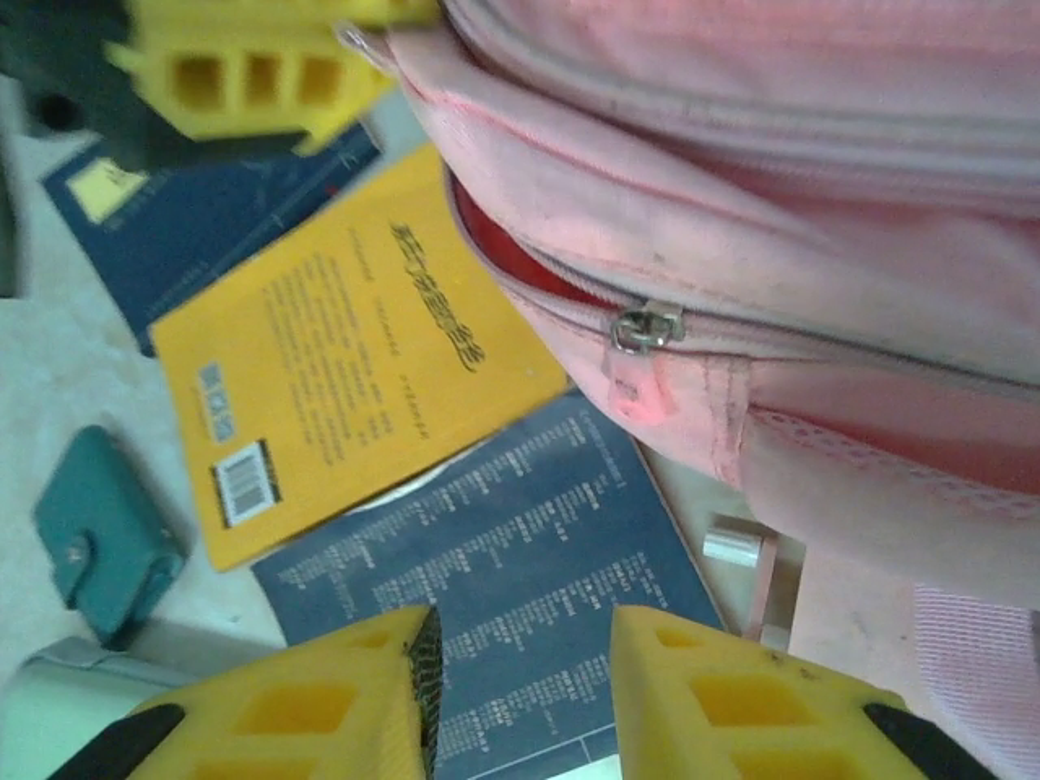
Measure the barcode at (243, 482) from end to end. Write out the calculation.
Real span ≈ 3.3 cm
Edges: (236, 454), (253, 515)
Span in the image = √((253 - 236)² + (515 - 454)²) = 63 px
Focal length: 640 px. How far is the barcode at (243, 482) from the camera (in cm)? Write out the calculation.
Distance = focal length · real span / span in the image = 640 · 3.3 / 63 = 33.5 cm
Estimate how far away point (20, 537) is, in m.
0.40
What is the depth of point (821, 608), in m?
0.18
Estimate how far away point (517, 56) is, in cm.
12.6
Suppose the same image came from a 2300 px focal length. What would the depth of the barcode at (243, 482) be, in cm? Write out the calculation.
Distance = focal length · real span / span in the image = 2300 · 3.3 / 63 = 120.5 cm
